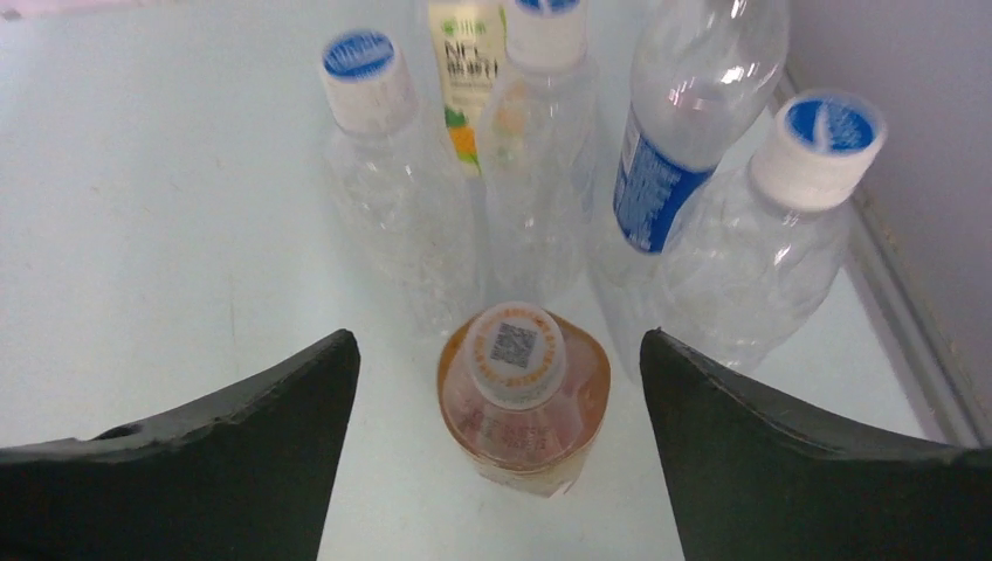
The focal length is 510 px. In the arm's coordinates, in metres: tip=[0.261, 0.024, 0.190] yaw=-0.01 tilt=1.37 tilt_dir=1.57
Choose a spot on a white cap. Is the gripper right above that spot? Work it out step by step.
White cap: pixel (517, 353)
Spot straight below the gripper: (500, 352)
Gap right in the picture ≈ 0.005 m
Gap up in the picture ≈ -0.001 m
Picture right, in the arm's axes = (cos(yaw), sin(yaw)) = (cos(-0.01), sin(-0.01)) = (1.000, -0.010)
Picture up, in the arm's axes = (-sin(yaw), cos(yaw)) = (0.010, 1.000)
Move = gap right * picture right + gap up * picture up = 0.005 * (1.000, -0.010) + (-0.001) * (0.010, 1.000) = (0.005, -0.001) m
Target = tip + move = (0.261, 0.024) + (0.005, -0.001) = (0.266, 0.023) m
Distance to move = sqrt(0.005^2 + (-0.001)^2) = 0.005 m
Lined up (within 0.02 m)? 0.005 < 0.02, so yes
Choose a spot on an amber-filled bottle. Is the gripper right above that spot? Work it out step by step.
Amber-filled bottle: pixel (527, 428)
Spot straight below the gripper: (500, 352)
Gap right in the picture ≈ 0.006 m
Gap up in the picture ≈ -0.020 m
Picture right, in the arm's axes = (cos(yaw), sin(yaw)) = (cos(-0.01), sin(-0.01)) = (1.000, -0.010)
Picture up, in the arm's axes = (-sin(yaw), cos(yaw)) = (0.010, 1.000)
Move = gap right * picture right + gap up * picture up = 0.006 * (1.000, -0.010) + (-0.020) * (0.010, 1.000) = (0.006, -0.020) m
Target = tip + move = (0.261, 0.024) + (0.006, -0.020) = (0.267, 0.004) m
Distance to move = sqrt(0.006^2 + (-0.020)^2) = 0.021 m
Lined up (within 0.02 m)? 0.021 >= 0.02, so no
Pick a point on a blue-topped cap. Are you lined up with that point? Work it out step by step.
Blue-topped cap: pixel (358, 59)
Spot straight below the gripper: (500, 352)
Gap right in the picture ≈ -0.044 m
Gap up in the picture ≈ 0.090 m
Picture right, in the arm's axes = (cos(yaw), sin(yaw)) = (cos(-0.01), sin(-0.01)) = (1.000, -0.010)
Picture up, in the arm's axes = (-sin(yaw), cos(yaw)) = (0.010, 1.000)
Move = gap right * picture right + gap up * picture up = -0.044 * (1.000, -0.010) + 0.090 * (0.010, 1.000) = (-0.043, 0.090) m
Target = tip + move = (0.261, 0.024) + (-0.043, 0.090) = (0.218, 0.114) m
Distance to move = sqrt((-0.043)^2 + 0.090^2) = 0.100 m
Lined up (within 0.02 m)? 0.100 >= 0.02, so no
